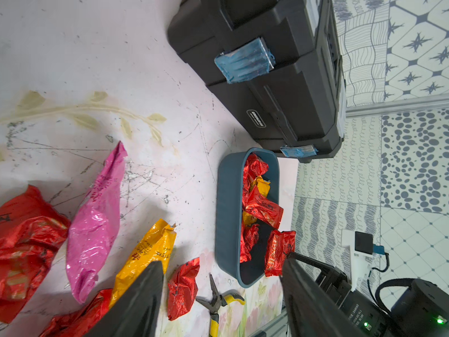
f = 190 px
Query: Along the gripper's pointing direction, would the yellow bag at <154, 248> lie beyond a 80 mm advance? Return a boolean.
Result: true
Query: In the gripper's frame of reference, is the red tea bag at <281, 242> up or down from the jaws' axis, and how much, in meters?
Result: down 0.219 m
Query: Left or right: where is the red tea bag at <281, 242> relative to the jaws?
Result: right
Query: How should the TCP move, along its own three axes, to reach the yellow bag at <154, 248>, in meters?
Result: left 0.084 m; down 0.103 m; forward 0.101 m
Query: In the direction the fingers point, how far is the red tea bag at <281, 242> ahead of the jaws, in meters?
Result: 0.214 m
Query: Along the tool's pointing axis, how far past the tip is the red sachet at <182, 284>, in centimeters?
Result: 10.0 cm
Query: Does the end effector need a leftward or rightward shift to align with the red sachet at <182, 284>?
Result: left
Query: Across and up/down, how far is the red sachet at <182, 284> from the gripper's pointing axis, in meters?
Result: left 0.056 m; down 0.169 m
